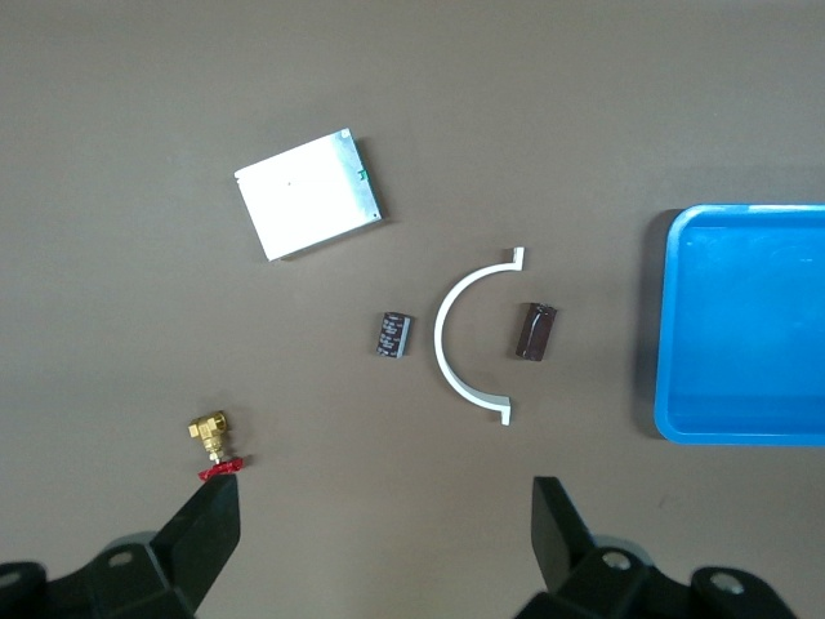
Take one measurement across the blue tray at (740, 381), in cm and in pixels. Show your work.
Actual size ≈ 26.0 cm
Edge pixels: (739, 205), (739, 442)
Size in pixels = 442 - 205 = 237 px
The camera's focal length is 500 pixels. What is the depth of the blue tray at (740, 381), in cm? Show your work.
Depth = focal length × actual size / size in pixels = 500 × 26.0 / 237 = 54.9 cm
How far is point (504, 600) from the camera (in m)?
0.625
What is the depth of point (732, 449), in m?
0.587
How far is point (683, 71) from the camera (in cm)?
53.0
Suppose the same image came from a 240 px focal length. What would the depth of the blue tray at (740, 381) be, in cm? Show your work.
Depth = focal length × actual size / size in pixels = 240 × 26.0 / 237 = 26.3 cm
